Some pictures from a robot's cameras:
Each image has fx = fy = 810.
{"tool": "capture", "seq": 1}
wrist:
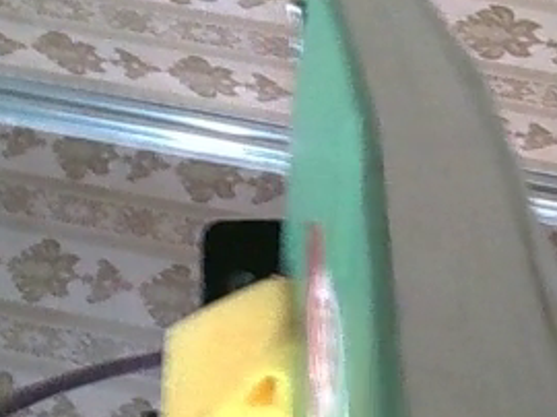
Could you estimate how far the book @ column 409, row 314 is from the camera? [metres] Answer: About 0.072 m.
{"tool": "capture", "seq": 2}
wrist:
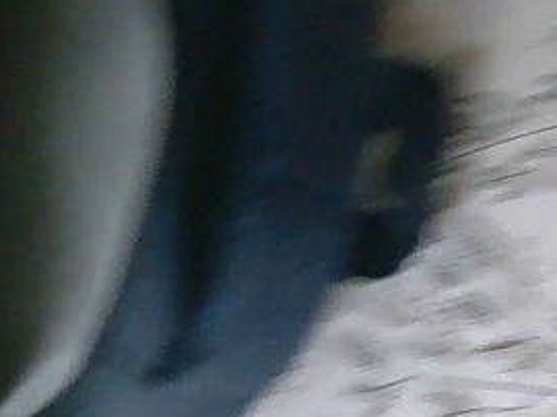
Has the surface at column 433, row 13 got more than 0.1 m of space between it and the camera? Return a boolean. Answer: True
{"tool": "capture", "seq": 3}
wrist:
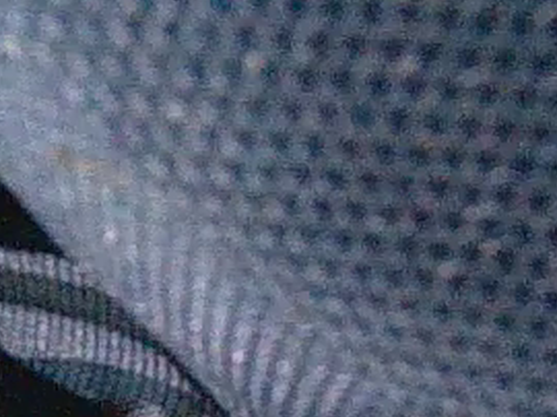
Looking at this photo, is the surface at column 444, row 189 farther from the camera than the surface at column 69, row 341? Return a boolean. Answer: False
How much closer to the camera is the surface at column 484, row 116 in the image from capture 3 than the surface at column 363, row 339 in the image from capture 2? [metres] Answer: 0.228 m.
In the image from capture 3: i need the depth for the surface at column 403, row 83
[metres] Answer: About 0.046 m.
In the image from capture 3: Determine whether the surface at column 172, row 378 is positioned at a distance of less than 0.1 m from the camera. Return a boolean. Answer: True
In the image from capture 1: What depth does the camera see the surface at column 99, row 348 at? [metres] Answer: About 0.822 m.
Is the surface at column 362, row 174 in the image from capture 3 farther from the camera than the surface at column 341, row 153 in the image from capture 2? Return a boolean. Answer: False
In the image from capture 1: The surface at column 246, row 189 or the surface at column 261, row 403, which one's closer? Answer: The surface at column 261, row 403.
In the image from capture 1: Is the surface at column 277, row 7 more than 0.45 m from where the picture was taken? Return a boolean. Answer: True
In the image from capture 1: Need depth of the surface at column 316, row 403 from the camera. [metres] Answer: About 0.118 m.
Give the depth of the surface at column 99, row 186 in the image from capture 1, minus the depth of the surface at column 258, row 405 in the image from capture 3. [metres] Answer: 0.834 m.
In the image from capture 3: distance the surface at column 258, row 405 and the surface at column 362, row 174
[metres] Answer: About 0.024 m.
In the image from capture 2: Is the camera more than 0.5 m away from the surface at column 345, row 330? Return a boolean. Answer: False
